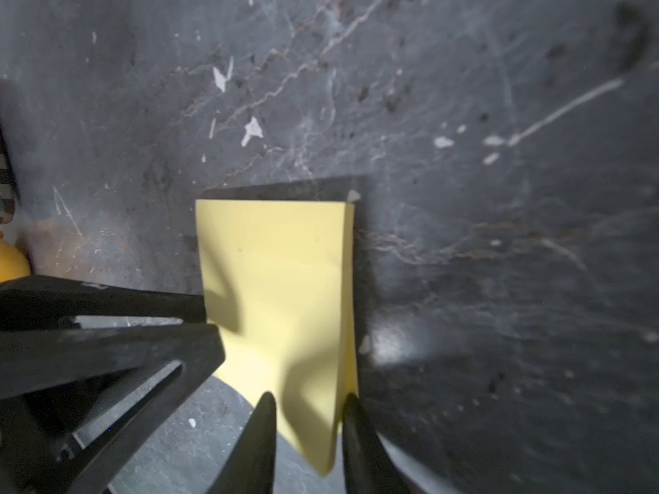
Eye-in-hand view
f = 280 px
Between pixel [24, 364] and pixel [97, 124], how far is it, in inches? about 6.0 inches
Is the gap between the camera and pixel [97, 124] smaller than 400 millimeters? yes
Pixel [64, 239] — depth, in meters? about 0.247 meters
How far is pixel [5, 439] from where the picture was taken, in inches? about 2.8 inches
